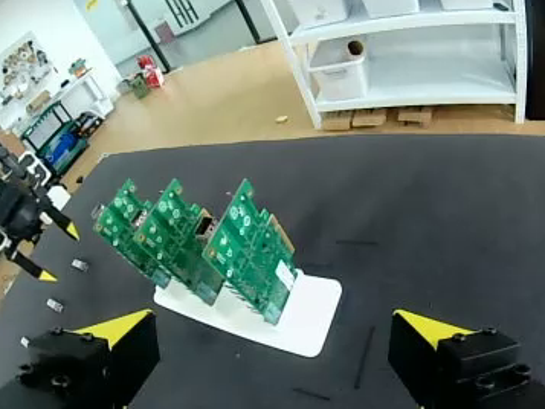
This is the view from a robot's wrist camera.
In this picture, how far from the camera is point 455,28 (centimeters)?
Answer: Around 136.8 centimeters.
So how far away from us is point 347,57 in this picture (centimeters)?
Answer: It's about 140.5 centimeters away.
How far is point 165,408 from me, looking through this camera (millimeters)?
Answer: 279 millimeters.
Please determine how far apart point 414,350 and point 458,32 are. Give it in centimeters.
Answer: ~190.6 centimeters
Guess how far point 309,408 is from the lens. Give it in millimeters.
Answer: Point 309,408 sits about 233 millimeters away.
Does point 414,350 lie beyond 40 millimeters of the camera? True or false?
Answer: True
